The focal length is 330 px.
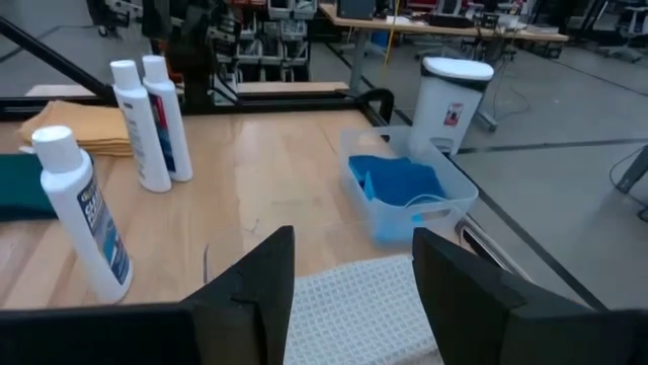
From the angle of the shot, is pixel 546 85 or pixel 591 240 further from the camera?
pixel 546 85

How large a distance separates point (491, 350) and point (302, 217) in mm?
405

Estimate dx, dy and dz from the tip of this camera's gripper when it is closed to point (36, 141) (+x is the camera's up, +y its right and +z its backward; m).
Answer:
(0.052, -0.230, -0.138)

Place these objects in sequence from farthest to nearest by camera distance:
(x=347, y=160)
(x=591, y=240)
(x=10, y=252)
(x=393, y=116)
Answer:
(x=393, y=116) > (x=591, y=240) > (x=347, y=160) > (x=10, y=252)

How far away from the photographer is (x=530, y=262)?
157.9 cm

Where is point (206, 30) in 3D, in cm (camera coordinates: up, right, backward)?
(23.7, -18.3, -50.1)

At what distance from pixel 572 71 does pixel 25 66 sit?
636.9cm

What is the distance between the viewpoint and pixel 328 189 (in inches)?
20.58

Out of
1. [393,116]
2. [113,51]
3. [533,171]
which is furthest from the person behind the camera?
[113,51]

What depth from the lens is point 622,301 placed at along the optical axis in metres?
1.44

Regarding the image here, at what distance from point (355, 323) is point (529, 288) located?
0.23m

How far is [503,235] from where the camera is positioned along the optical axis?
67.64 inches

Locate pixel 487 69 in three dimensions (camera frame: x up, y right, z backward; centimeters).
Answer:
(74.0, 103.9, -208.5)

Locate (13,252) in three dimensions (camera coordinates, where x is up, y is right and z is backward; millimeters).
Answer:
(-77, -356, -372)

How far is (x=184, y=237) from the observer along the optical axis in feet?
1.36

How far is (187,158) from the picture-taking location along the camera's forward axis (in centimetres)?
49.5

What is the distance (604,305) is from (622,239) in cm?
59.8

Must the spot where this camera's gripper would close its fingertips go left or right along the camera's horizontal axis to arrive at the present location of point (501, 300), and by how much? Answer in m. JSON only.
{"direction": "right", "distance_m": 0.023}

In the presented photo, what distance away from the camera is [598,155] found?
256.6 centimetres

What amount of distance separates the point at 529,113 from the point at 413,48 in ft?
7.22

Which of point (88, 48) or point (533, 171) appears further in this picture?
point (88, 48)

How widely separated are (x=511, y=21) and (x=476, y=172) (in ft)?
4.21

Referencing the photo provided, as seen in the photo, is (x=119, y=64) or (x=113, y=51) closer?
(x=119, y=64)

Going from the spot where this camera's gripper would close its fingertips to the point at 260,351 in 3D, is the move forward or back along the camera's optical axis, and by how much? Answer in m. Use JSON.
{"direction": "back", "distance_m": 0.044}

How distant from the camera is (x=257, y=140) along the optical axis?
0.63 metres

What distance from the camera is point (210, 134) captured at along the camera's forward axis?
63.5 cm

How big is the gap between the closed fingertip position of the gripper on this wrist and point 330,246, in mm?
320
